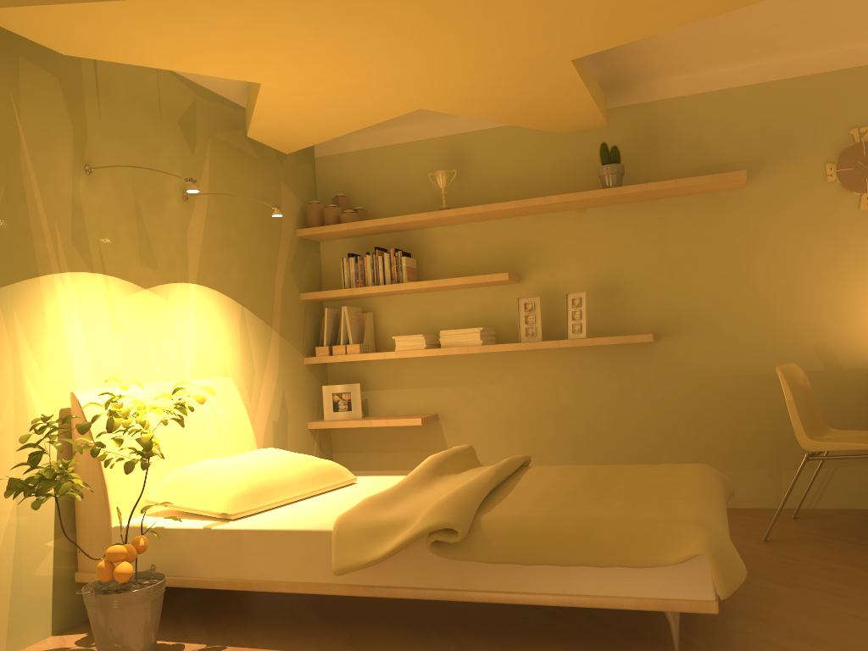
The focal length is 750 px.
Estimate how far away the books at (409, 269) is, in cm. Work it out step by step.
Edge pixels: (408, 257), (410, 281)
Physical span ≈ 15.1 cm
Apparent span = √((410 − 408)² + (281 − 257)²) = 24 px
Distance from the camera = focal length × physical span / apparent span = 750 × 15.1 / 24 = 471.9 cm
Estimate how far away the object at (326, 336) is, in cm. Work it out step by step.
Edge pixels: (334, 310), (323, 356)
Physical span ≈ 30.2 cm
Apparent span = √((334 − 323)² + (356 − 310)²) = 47 px
Distance from the camera = focal length × physical span / apparent span = 750 × 30.2 / 47 = 481.9 cm
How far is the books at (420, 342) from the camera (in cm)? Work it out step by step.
Edge pixels: (394, 342), (439, 341)
Physical span ≈ 27.1 cm
Apparent span = √((439 − 394)² + (342 − 341)²) = 45 px
Distance from the camera = focal length × physical span / apparent span = 750 × 27.1 / 45 = 451.7 cm
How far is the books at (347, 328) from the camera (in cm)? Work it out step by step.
Edge pixels: (347, 306), (348, 344)
Physical span ≈ 23.9 cm
Apparent span = √((348 − 347)² + (344 − 306)²) = 38 px
Distance from the camera = focal length × physical span / apparent span = 750 × 23.9 / 38 = 471.7 cm
